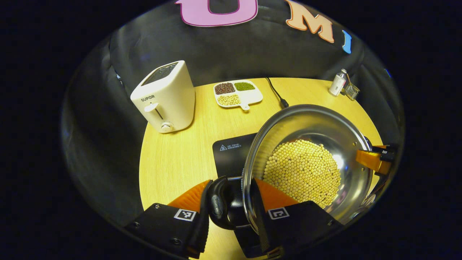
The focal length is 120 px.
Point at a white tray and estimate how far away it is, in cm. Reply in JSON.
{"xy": [251, 96], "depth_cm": 37.3}
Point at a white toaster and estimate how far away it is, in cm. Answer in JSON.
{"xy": [162, 96], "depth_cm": 20.2}
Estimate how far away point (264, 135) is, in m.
0.141
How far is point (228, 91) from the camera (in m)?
0.391
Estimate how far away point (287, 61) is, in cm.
38.0
